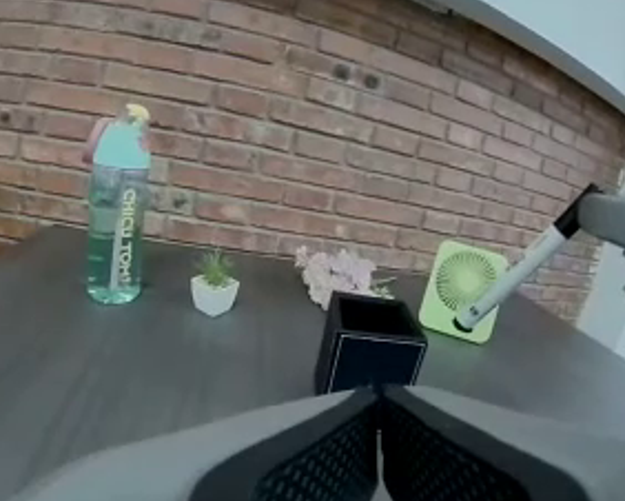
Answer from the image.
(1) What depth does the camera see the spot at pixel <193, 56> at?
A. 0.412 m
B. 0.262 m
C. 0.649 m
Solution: C
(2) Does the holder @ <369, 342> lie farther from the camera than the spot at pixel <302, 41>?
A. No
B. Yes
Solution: A
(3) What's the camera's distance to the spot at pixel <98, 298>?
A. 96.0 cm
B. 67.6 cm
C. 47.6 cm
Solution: C
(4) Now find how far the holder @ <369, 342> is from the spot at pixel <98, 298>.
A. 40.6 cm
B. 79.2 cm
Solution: A
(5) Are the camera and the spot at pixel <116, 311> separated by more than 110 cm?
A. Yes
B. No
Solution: B
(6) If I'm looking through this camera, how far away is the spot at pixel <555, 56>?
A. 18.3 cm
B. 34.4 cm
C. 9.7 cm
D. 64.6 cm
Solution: D
